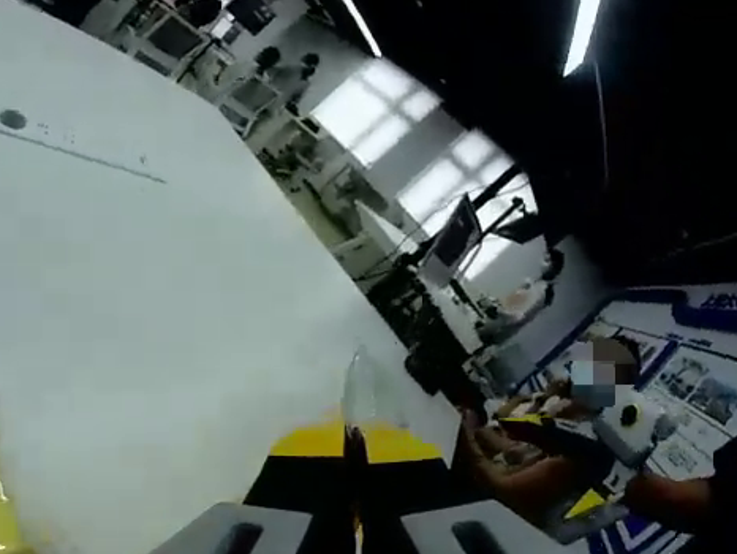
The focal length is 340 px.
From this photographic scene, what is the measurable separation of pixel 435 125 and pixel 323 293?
16.131ft

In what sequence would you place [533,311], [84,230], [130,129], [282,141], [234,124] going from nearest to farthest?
[84,230] < [130,129] < [533,311] < [234,124] < [282,141]

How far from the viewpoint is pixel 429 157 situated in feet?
15.62

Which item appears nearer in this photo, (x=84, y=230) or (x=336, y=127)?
(x=84, y=230)

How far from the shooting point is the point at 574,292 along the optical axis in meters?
4.03

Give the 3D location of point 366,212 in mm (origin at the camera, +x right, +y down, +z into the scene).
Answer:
(-14, -421, 2177)

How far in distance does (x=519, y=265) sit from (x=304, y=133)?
11.534 ft

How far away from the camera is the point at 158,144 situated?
0.44 meters

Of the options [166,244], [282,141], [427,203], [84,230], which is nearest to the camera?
[84,230]

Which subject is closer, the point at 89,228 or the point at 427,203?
the point at 89,228

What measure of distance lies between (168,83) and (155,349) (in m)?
0.86

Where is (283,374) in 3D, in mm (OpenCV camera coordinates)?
(-89, 103, 336)

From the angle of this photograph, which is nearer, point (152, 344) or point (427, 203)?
point (152, 344)

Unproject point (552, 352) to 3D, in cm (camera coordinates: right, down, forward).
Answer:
(250.0, 102.7, 397.0)

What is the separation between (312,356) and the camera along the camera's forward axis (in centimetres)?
40.7

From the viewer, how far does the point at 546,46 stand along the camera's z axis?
84.45 inches

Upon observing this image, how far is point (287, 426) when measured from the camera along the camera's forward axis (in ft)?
0.92

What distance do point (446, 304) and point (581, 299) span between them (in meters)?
4.13

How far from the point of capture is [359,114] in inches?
195.39

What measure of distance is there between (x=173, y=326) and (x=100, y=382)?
98 millimetres

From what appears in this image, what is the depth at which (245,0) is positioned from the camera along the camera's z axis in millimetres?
2302

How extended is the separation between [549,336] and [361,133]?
4.12 meters

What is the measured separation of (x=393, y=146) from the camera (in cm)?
486.6
